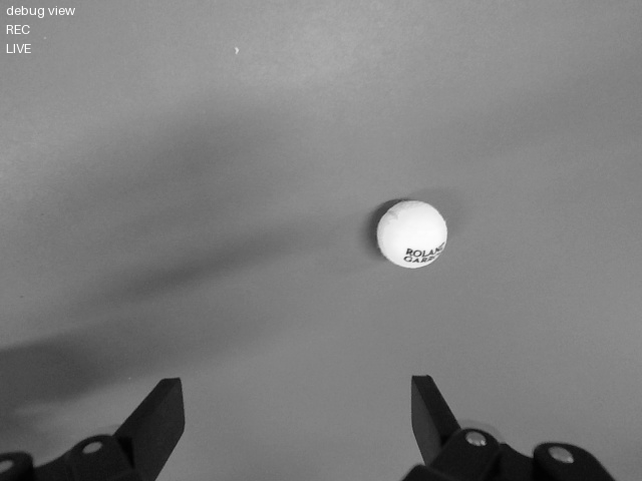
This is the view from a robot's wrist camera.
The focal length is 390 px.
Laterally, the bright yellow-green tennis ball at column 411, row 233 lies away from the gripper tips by 9.4 cm right.
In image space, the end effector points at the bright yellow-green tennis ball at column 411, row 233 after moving up.
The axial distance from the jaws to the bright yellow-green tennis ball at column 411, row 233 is 20.0 cm.
